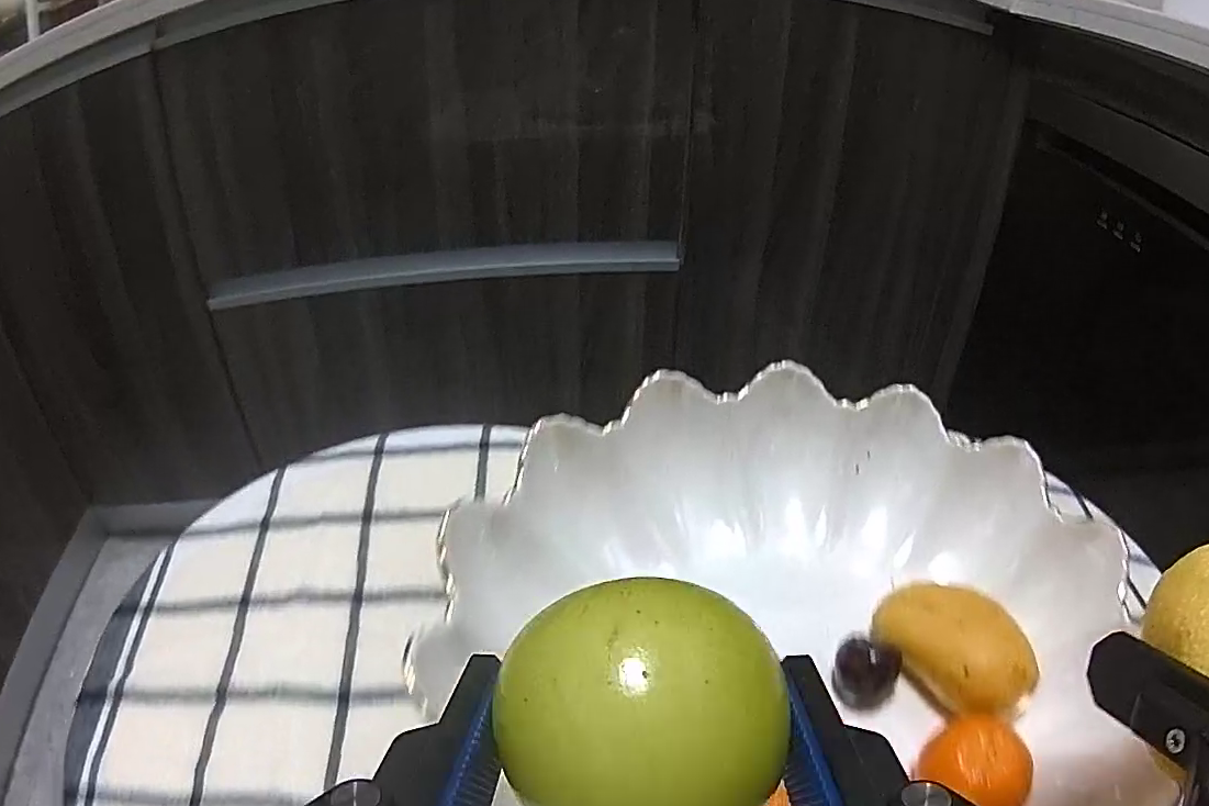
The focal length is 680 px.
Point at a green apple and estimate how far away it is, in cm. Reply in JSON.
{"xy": [637, 696], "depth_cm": 9.0}
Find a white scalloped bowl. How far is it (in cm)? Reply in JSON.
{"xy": [784, 499], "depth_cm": 32.8}
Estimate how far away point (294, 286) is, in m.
0.703
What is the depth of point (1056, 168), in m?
0.581
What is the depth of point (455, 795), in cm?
7.6
